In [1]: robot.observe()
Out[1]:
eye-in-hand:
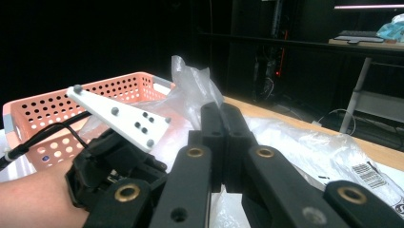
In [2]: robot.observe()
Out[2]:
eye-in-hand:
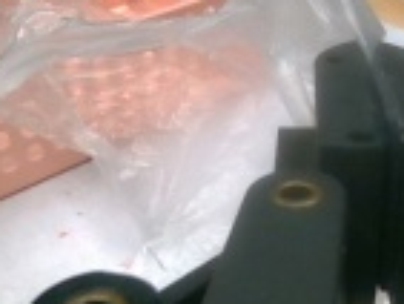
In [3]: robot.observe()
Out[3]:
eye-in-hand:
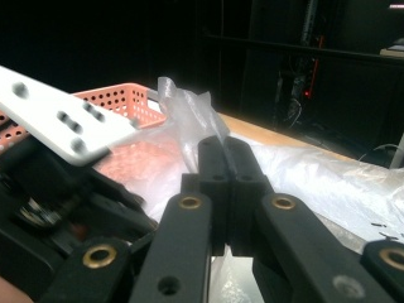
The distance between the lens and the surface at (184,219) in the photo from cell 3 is 0.067 m.
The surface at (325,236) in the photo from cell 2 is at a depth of 0.066 m.
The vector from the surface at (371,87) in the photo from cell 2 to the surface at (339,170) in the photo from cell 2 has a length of 0.023 m.
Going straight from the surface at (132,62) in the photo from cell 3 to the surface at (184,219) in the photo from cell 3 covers 1.392 m.
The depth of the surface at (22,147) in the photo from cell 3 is 0.125 m.
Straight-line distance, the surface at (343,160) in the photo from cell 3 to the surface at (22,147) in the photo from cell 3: 0.460 m.
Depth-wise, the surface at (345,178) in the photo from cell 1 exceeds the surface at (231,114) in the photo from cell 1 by 0.200 m.
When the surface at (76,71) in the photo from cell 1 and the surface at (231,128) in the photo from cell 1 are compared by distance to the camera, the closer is the surface at (231,128) in the photo from cell 1.
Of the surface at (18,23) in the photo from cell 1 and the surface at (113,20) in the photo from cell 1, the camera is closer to the surface at (18,23) in the photo from cell 1.
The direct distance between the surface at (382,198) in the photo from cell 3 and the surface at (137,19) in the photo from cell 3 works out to 1.281 m.
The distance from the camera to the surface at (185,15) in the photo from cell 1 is 1.414 m.
